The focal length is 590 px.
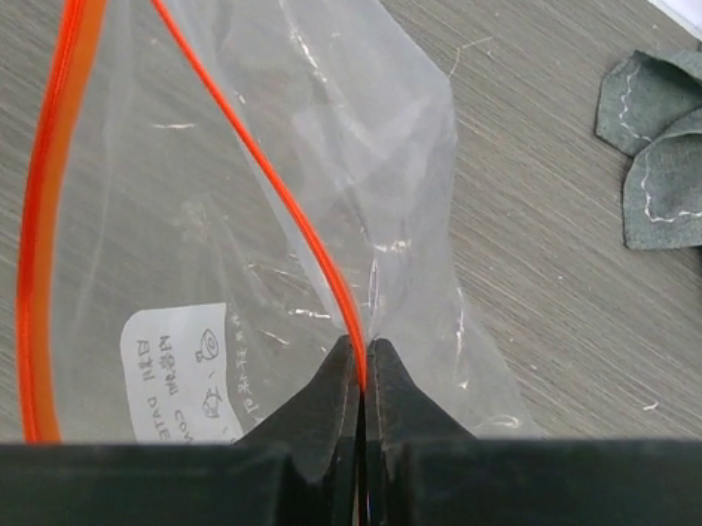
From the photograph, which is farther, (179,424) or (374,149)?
(374,149)

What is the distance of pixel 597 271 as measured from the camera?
1.265 feet

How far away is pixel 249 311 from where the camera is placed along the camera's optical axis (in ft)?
1.087

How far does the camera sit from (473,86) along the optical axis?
1.316 feet

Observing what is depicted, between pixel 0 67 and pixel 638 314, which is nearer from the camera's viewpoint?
pixel 0 67

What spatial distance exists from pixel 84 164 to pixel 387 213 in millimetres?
180

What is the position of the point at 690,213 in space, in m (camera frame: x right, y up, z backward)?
(0.232, 0.034, -0.389)

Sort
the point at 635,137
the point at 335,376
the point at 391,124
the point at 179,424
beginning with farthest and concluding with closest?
1. the point at 635,137
2. the point at 391,124
3. the point at 179,424
4. the point at 335,376

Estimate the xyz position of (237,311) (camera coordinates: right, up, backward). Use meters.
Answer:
(-0.064, -0.027, -0.330)

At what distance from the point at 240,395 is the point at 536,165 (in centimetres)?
24.6

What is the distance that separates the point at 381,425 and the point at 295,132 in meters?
0.304

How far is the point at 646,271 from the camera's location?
1.301 feet

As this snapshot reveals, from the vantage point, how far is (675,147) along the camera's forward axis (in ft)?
1.373

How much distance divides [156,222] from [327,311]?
11.1 centimetres

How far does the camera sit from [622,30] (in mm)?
455

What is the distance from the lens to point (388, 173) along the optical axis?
368mm

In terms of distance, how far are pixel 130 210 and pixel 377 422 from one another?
287mm

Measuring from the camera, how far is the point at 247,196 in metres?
0.355

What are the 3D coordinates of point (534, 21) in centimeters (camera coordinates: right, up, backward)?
(13.7, 18.0, -43.3)

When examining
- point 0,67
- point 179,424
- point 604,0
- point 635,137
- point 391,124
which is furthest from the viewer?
point 604,0

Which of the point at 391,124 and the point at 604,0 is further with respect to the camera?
the point at 604,0

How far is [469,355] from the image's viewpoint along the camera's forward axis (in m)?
0.345
